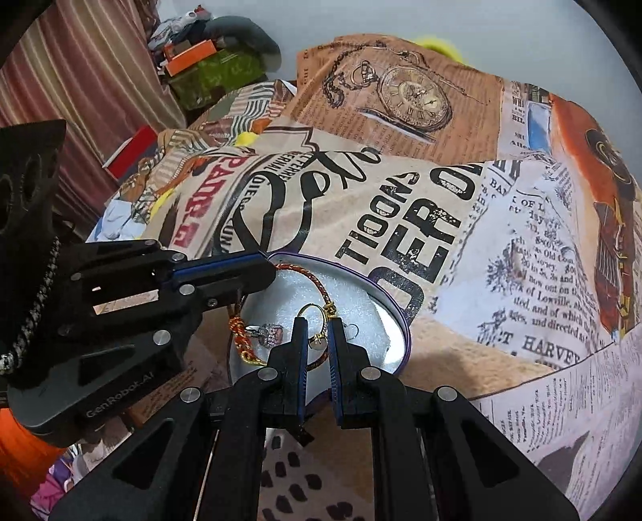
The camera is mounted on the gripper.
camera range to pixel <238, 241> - 0.20m
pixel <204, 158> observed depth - 0.26m
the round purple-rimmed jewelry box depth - 0.13m
